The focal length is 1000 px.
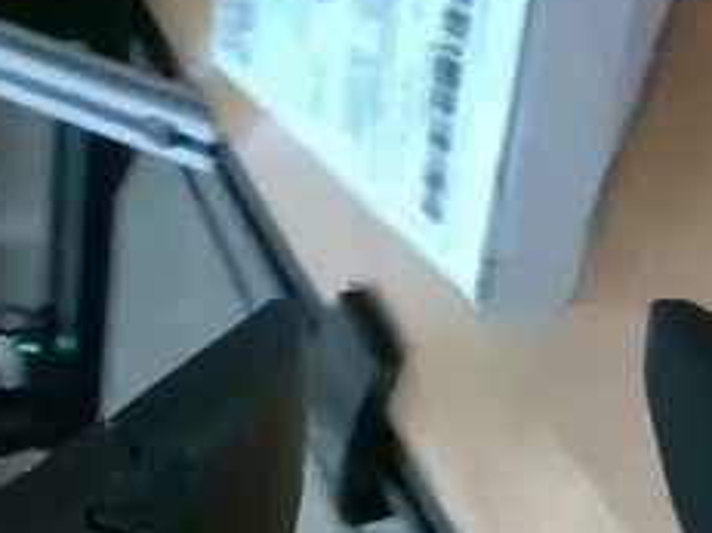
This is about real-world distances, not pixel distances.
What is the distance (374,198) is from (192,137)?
19.7 cm

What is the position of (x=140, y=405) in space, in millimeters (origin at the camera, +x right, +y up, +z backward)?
(-17, -11, -81)

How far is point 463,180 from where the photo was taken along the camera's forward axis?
137mm

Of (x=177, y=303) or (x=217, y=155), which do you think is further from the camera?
(x=177, y=303)

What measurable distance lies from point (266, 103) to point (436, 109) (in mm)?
64

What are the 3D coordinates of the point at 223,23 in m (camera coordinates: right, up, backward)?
(-0.029, 0.053, -0.214)

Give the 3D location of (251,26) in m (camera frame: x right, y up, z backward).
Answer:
(-0.021, 0.049, -0.198)

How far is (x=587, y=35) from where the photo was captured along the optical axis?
124 millimetres

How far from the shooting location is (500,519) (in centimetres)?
20.1

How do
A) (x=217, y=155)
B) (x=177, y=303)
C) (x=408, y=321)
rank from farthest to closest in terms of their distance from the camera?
(x=177, y=303) > (x=217, y=155) > (x=408, y=321)

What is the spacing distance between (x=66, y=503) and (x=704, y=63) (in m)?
0.110

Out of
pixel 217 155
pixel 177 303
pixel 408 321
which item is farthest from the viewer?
pixel 177 303

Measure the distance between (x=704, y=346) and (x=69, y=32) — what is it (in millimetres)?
357

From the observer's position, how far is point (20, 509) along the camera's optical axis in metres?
0.064

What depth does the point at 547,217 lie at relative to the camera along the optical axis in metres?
0.139

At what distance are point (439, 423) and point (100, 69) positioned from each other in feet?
0.665

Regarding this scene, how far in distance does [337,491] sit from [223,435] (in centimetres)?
18.8

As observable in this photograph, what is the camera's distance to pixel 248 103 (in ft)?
1.018

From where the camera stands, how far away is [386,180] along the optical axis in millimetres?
155

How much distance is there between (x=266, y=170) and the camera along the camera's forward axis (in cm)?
30.0

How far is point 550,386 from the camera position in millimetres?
181

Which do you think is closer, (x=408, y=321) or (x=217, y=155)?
(x=408, y=321)
